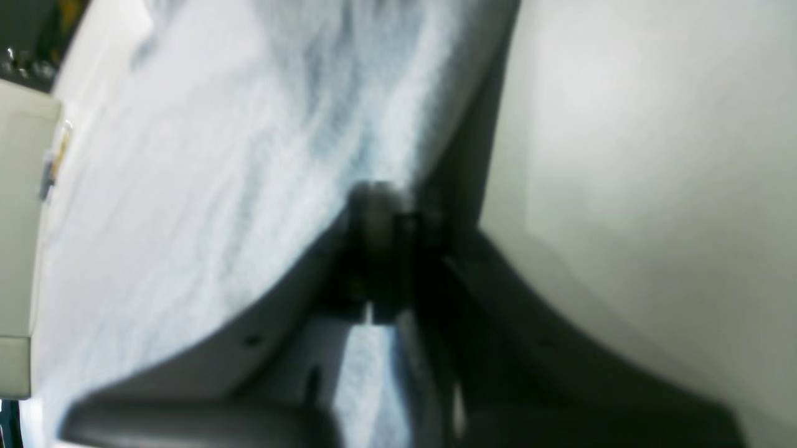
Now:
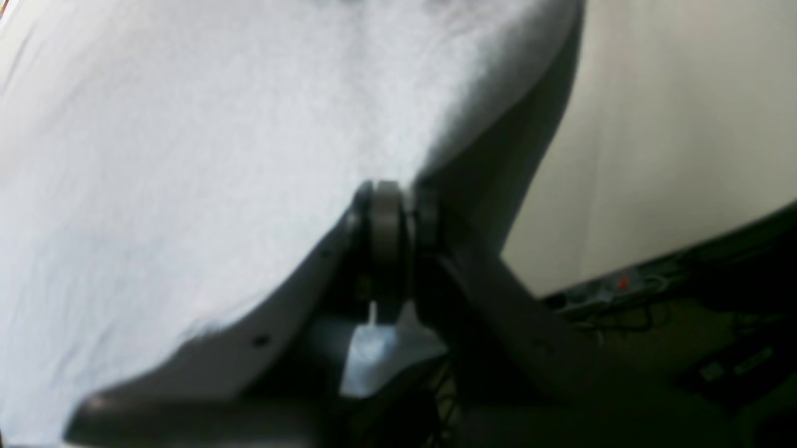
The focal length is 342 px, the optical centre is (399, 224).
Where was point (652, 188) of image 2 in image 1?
out of view
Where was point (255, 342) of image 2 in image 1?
on the gripper
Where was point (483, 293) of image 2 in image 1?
on the gripper
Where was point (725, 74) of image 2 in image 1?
out of view
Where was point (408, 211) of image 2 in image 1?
on the gripper
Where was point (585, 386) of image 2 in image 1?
on the gripper
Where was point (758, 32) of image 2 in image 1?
out of view
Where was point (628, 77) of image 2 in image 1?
out of view
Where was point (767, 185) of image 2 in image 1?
out of view
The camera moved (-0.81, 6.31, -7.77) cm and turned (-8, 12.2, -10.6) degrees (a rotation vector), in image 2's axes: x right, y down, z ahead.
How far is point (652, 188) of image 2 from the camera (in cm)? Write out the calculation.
In image 1: out of view, so can't triangulate
Depth ≈ 12.3 cm
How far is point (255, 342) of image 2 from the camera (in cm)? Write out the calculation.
In image 1: it moves with the camera, so can't triangulate
Depth ≈ 5.8 cm
